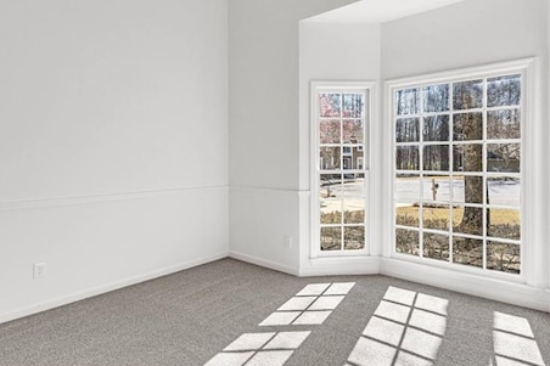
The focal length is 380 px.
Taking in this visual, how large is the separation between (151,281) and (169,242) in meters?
0.44

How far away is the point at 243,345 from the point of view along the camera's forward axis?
264 cm

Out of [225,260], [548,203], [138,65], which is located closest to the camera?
[548,203]

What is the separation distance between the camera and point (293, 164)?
4056mm

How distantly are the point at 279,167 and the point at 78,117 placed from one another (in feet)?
6.53

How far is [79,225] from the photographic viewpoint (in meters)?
3.50

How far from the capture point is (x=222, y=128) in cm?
461

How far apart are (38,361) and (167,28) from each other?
3.15 meters

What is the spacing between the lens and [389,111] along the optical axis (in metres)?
3.90

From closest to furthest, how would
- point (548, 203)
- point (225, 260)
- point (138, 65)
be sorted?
point (548, 203)
point (138, 65)
point (225, 260)

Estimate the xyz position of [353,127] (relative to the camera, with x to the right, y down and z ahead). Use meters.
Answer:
(0.85, -0.61, 4.05)

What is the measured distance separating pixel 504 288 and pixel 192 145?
3390 mm

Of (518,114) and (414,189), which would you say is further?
(414,189)

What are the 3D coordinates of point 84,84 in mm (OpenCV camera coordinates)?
(-1698, -887, 3429)

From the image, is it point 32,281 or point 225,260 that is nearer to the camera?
point 32,281

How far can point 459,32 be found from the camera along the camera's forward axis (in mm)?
3359

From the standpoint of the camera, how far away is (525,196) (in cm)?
316

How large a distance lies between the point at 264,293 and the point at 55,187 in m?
2.04

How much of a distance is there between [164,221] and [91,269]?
2.73 feet

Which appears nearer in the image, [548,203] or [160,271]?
[548,203]

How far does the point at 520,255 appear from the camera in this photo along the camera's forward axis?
10.6ft

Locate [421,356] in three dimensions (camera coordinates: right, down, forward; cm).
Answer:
(93, 110, 244)

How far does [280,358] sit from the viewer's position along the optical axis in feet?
8.12
